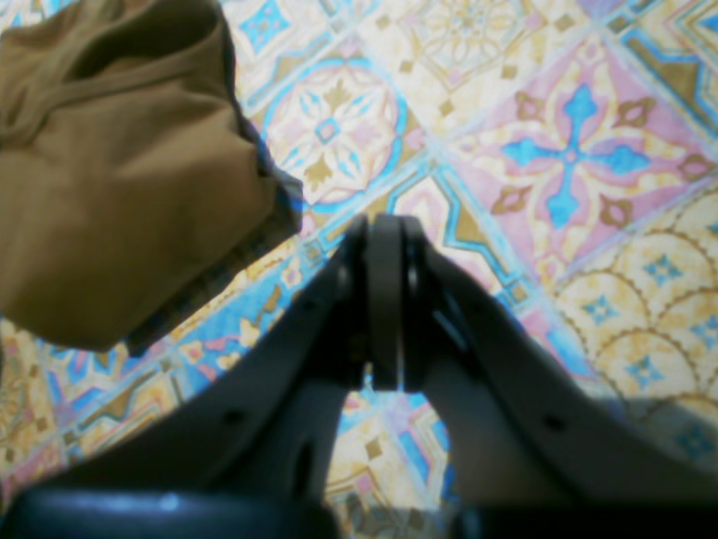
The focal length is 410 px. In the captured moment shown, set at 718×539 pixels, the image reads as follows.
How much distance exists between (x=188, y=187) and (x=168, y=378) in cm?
10.3

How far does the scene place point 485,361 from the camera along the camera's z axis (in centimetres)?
6.8

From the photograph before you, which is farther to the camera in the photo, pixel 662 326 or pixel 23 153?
pixel 23 153

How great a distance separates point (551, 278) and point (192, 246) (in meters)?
0.177

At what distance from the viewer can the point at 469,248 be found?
0.607 feet

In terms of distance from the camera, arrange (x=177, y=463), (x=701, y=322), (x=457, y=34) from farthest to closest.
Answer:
(x=457, y=34) → (x=701, y=322) → (x=177, y=463)

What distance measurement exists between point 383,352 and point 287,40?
21.8cm

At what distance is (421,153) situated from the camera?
0.201m

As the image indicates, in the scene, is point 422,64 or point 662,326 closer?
point 662,326

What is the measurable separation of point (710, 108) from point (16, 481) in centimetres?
40.9

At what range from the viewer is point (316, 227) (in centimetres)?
21.4

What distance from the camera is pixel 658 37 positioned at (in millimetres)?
171

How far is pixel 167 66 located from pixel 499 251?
21.2cm

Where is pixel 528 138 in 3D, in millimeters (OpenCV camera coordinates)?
(79, -61, 184)

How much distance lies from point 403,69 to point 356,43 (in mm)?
34

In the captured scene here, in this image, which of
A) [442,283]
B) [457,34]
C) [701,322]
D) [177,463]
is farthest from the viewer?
[457,34]

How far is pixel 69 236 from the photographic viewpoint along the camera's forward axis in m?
0.216

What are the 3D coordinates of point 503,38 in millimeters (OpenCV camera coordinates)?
(72, -114, 197)

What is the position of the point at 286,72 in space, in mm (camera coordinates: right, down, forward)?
(-41, -113, 238)

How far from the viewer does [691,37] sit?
16.7 centimetres

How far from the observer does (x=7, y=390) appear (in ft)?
0.885

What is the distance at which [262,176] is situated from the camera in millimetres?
224

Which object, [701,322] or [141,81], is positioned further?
[141,81]
